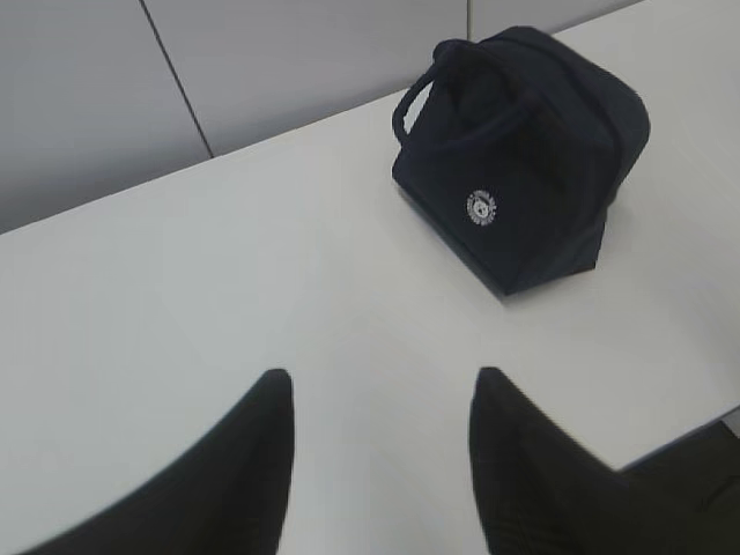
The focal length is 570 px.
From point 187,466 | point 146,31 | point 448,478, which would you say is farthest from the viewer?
point 146,31

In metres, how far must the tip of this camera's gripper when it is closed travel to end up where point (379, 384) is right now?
0.412

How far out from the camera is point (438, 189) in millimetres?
569

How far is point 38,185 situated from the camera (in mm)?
726

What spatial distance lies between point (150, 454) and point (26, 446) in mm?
123

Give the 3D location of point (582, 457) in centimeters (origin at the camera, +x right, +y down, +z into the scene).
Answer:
(3.1, 2.9, 8.4)

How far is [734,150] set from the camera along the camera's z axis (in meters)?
0.653

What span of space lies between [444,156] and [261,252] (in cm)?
23.5

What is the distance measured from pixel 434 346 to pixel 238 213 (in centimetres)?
29.4

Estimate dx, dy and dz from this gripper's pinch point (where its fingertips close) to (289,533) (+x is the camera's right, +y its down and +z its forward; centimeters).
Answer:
(-6.6, 18.6, 33.3)

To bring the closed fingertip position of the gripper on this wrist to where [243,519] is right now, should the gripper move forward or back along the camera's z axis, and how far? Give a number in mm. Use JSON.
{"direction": "back", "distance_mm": 39}

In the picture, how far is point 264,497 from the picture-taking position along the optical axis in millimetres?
95

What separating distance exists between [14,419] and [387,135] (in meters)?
0.516

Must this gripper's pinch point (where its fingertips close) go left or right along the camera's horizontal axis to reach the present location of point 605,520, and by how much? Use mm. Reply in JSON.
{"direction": "right", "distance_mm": 25}

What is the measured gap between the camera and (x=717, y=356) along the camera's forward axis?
0.504m

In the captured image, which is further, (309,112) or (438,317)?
(309,112)

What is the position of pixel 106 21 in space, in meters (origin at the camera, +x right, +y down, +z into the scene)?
(-0.284, -0.255, 0.619)

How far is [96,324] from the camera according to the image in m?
0.604

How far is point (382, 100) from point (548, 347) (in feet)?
1.397

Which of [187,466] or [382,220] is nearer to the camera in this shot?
[187,466]

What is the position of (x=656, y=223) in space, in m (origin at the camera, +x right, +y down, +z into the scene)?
(0.300, -0.036, 0.602)

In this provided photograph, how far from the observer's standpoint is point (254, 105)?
761mm

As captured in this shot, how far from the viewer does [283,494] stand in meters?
0.112

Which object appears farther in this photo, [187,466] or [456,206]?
[456,206]

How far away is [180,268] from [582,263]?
0.427 m

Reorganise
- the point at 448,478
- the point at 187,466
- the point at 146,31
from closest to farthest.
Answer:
1. the point at 187,466
2. the point at 448,478
3. the point at 146,31

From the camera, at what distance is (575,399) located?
0.495 m
